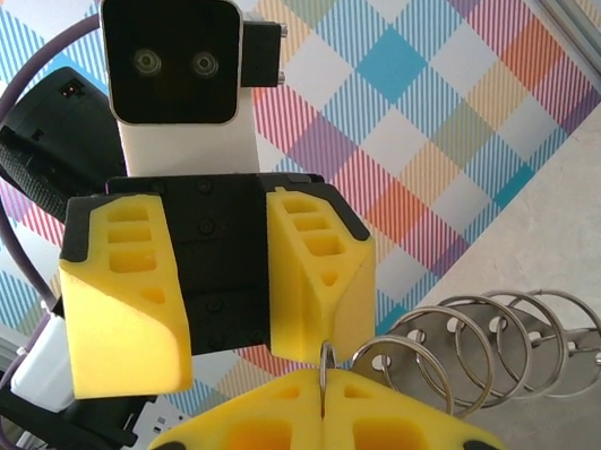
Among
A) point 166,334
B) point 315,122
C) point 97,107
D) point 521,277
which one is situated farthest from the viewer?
point 315,122

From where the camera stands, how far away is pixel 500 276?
653 mm

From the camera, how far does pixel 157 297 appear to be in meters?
0.101

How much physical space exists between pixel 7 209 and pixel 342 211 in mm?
733

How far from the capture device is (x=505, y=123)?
2.504 ft

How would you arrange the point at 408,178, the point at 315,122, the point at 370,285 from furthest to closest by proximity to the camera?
1. the point at 408,178
2. the point at 315,122
3. the point at 370,285

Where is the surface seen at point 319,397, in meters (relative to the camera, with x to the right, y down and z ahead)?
(0.003, 0.030, 0.077)

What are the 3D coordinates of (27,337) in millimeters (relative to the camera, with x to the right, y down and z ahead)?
(-469, 194, 774)

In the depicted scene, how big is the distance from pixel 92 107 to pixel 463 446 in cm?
22.6

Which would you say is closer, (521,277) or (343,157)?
(521,277)

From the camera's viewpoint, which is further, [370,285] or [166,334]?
[370,285]

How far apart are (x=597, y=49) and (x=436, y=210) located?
37.3 centimetres

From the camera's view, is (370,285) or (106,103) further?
(106,103)

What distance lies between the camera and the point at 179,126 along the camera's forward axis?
0.161 metres

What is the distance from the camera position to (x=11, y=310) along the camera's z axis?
0.755 meters

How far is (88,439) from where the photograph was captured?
428 mm

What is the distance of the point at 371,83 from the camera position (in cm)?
71.3

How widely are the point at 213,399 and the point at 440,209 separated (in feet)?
1.831

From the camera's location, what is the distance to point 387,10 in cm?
68.2

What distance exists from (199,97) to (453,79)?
66.8 cm

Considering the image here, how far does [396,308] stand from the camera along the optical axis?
849mm

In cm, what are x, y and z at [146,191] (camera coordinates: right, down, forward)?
(-5.3, -1.2, 15.6)

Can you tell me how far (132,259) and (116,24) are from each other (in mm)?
76
